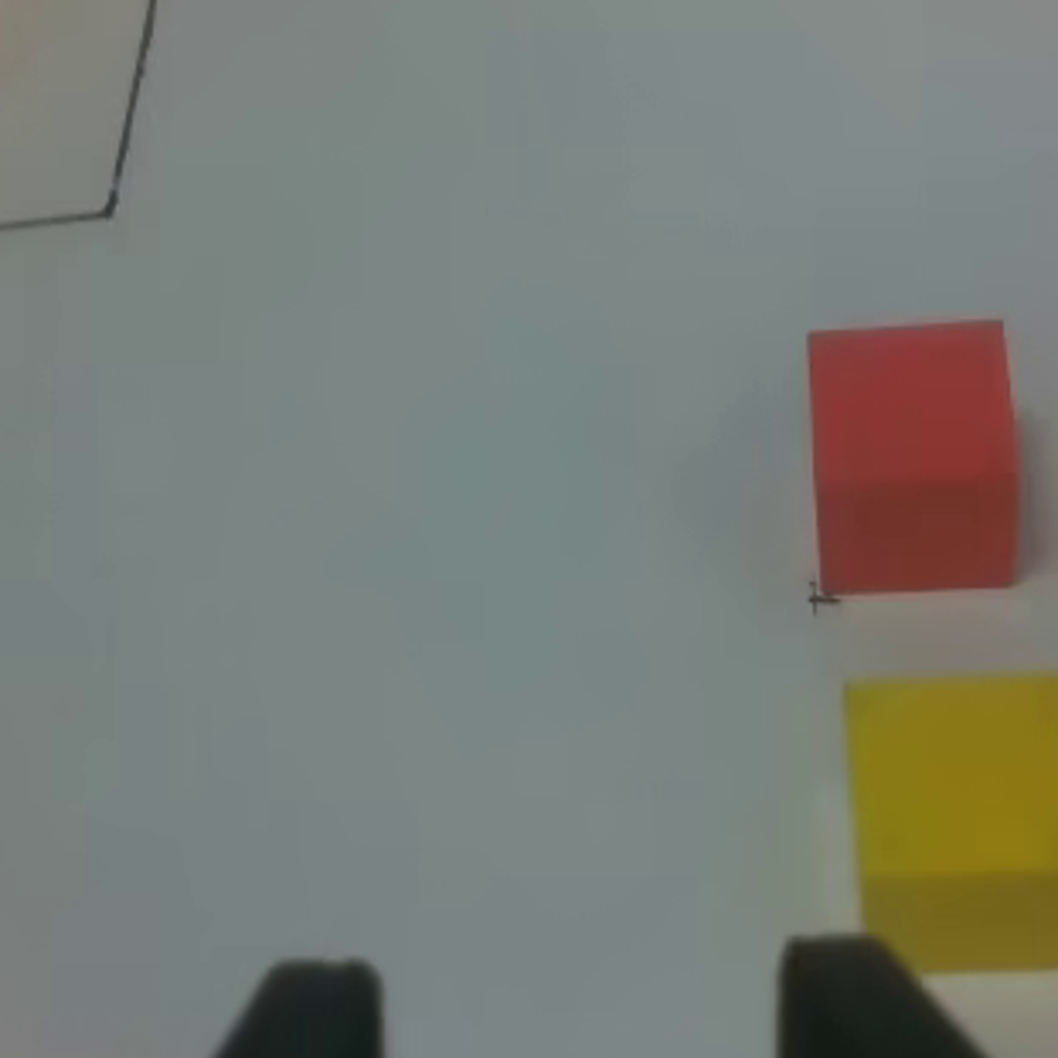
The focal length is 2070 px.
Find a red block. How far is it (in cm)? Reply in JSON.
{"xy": [913, 409], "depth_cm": 41.4}
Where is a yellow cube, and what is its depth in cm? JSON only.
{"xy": [981, 865], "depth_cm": 35.4}
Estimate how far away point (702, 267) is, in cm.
50.5
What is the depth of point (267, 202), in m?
0.545
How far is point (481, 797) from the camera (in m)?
0.419
